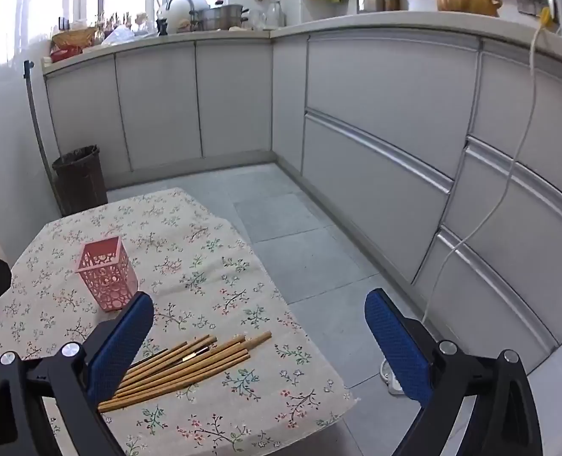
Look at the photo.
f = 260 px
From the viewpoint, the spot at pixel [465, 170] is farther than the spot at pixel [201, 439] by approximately 16.0 cm.
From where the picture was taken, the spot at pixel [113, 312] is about 36.5 cm away.
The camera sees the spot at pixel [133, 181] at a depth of 125.0 cm.
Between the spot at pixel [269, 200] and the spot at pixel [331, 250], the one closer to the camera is the spot at pixel [331, 250].
